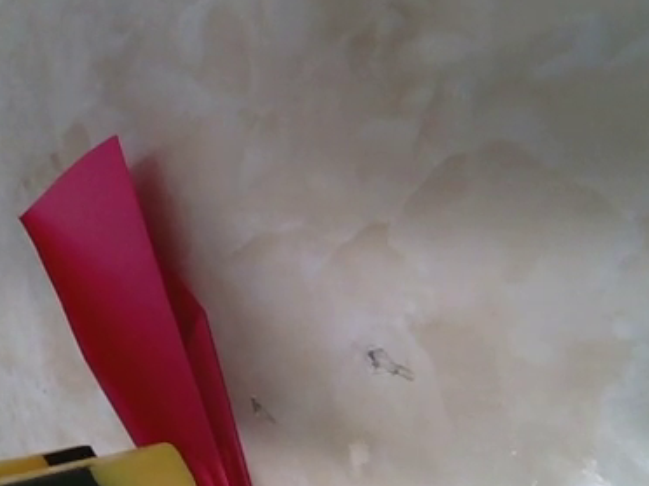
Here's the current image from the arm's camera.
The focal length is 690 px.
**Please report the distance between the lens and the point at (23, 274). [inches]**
12.6 inches

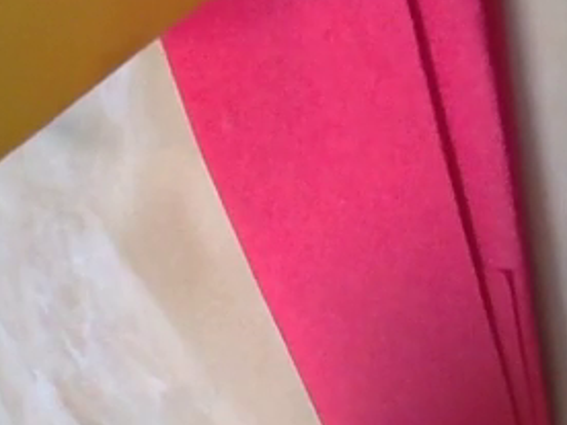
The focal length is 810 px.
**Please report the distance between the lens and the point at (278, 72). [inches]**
3.1 inches

